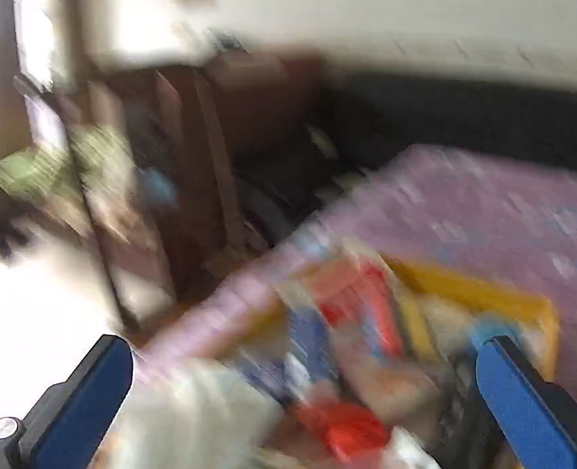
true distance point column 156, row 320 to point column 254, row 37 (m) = 1.85
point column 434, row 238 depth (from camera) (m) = 0.52
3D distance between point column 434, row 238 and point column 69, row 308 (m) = 1.69
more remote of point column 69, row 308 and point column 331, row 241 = point column 69, row 308
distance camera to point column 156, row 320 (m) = 0.84
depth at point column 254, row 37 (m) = 2.15
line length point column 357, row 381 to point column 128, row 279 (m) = 1.77
